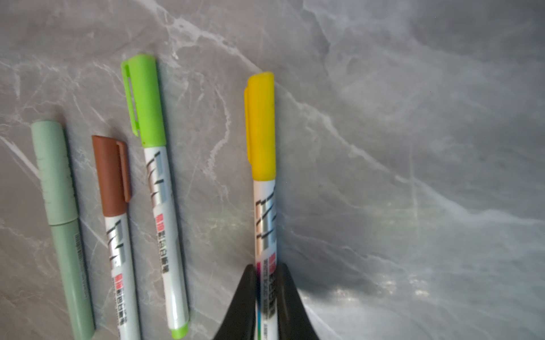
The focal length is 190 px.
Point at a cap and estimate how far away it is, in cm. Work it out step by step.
Location: (110, 149)
Endpoints: (108, 137), (119, 214)
Apparent span = √((119 - 108)² + (214 - 137)²) = 78 px
Physical span ≈ 4.1 cm
Distance = focal length · physical span / apparent span = 190 · 4.1 / 78 = 10.0 cm
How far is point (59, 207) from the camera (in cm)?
11.7
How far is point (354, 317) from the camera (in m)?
0.09
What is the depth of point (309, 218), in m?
0.09
